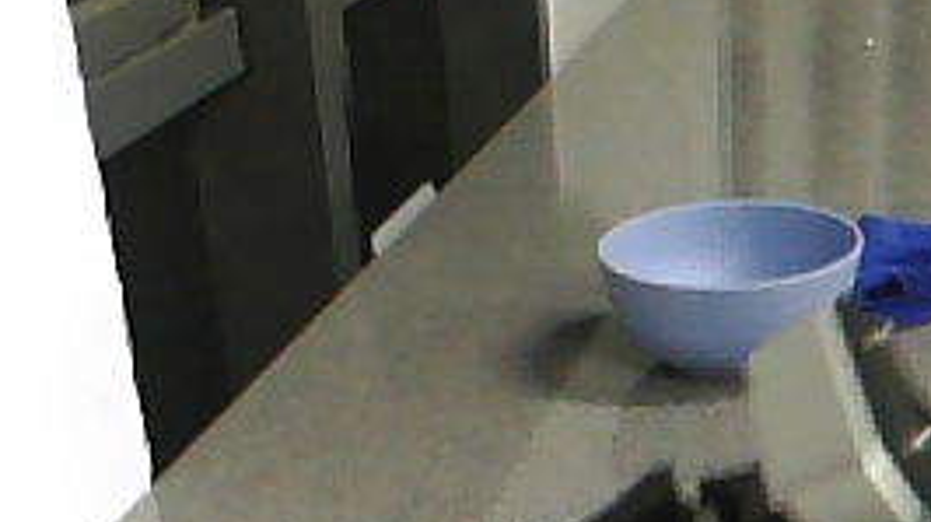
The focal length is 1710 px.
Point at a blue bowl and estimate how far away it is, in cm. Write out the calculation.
Location: (701, 310)
Edge pixels: (607, 287), (852, 287)
Size in the image = 852 − 607 = 245 px
Real size ≈ 12.8 cm
Distance from the camera = focal length × real size ÷ size in the image = 1710 × 12.8 ÷ 245 = 89.3 cm
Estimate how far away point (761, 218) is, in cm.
99.1
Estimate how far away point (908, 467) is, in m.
0.381
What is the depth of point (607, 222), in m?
1.229
